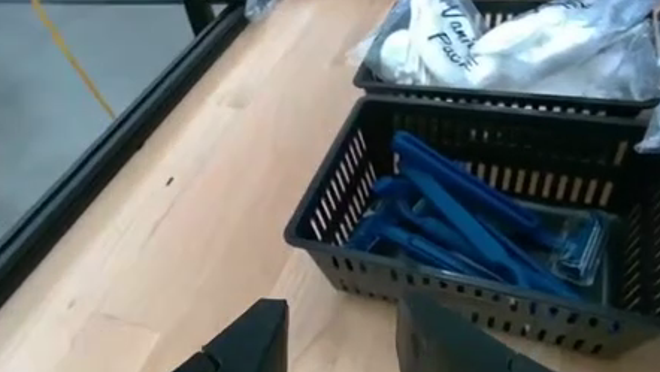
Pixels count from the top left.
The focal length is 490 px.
1. what depth is the spot at pixel (x=226, y=165) at
(in millimetres) Write numbers in words.
Three hundred forty millimetres
2. what depth is the spot at pixel (x=642, y=286) at
(in millimetres) Write numbers in words.
Two hundred seven millimetres
3. what depth is the spot at pixel (x=366, y=221) at
(in millimetres) Write numbers in words.
Two hundred sixty-two millimetres
4. what depth is the spot at pixel (x=248, y=126) at
(in millimetres) Write numbers in words.
Three hundred sixty-nine millimetres
